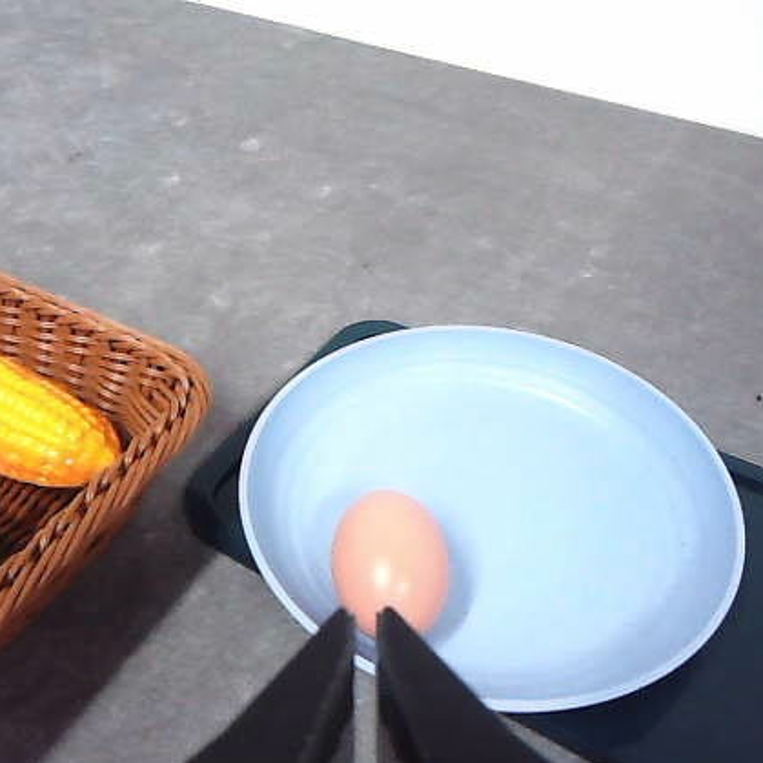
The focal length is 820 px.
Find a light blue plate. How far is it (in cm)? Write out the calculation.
Pixel: (583, 501)
Endpoints: (264, 413), (727, 608)
Size in the image = sqrt((727 - 264)**2 + (608 - 413)**2) = 502 px
True size ~ 19.4 cm
Depth = focal length * true size / size in the image = 820 * 19.4 / 502 = 31.7 cm
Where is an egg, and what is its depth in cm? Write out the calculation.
Pixel: (388, 563)
Endpoints: (331, 566), (446, 558)
Size in the image = sqrt((446 - 331)**2 + (566 - 558)**2) = 115 px
True size ~ 4.1 cm
Depth = focal length * true size / size in the image = 820 * 4.1 / 115 = 29.2 cm
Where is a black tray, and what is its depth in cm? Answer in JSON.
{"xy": [736, 738], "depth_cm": 28.8}
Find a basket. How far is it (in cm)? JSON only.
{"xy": [141, 381], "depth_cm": 34.2}
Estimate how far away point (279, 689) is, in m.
0.096
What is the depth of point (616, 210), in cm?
53.3
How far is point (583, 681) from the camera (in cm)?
28.6
